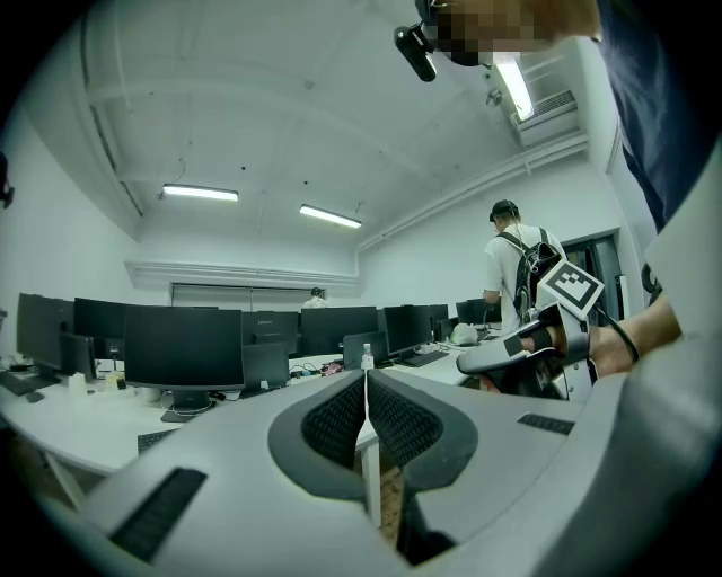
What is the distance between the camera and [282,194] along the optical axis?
8.484 feet

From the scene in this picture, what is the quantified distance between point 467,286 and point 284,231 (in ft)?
12.22

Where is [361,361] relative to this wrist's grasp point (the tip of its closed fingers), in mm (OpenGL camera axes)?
(-12, -445, -1006)

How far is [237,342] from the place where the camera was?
1.906 feet

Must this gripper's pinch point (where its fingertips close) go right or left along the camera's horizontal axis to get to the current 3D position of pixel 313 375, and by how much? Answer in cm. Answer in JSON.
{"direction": "left", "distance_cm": 31.2}

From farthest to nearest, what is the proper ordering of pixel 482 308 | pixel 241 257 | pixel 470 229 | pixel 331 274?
pixel 331 274 → pixel 241 257 → pixel 470 229 → pixel 482 308

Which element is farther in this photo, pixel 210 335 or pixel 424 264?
pixel 424 264

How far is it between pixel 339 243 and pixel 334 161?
212.2cm

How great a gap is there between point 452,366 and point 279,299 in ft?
12.10

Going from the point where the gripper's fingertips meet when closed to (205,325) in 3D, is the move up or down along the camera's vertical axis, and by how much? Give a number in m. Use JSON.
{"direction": "down", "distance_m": 0.090}

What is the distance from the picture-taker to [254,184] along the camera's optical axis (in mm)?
2297

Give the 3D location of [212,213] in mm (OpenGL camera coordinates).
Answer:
(-3038, 1536, -2645)

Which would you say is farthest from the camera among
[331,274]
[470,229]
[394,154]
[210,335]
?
[331,274]

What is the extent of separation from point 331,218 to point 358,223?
1.759 feet

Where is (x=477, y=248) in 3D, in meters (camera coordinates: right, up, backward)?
(1.788, 0.626, -2.311)

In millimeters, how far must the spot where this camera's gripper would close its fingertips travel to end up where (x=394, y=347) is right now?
1056

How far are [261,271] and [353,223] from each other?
1966mm

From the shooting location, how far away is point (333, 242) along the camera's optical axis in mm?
4121

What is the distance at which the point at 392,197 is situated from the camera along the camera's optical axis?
3128 mm

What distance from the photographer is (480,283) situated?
7.408 ft

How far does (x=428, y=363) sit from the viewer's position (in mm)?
1130

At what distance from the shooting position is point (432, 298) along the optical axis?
288.4 cm

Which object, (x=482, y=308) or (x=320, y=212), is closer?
(x=482, y=308)

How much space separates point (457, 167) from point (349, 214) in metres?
2.31

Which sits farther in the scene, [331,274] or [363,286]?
[363,286]

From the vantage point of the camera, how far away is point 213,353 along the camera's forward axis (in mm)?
514

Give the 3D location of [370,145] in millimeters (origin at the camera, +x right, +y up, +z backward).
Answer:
(122, 2052, -2021)
